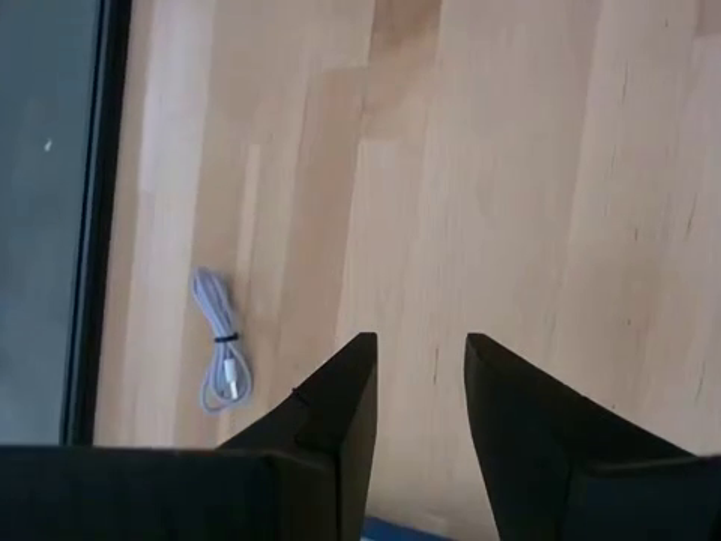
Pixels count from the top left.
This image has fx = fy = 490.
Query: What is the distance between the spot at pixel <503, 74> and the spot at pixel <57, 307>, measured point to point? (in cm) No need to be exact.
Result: approx. 202cm
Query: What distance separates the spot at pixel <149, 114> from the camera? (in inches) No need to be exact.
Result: approx. 17in
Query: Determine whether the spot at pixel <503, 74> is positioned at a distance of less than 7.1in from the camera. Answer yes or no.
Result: no
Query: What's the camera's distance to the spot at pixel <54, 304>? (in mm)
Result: approx. 1873mm
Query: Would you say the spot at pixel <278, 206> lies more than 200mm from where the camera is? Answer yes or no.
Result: yes
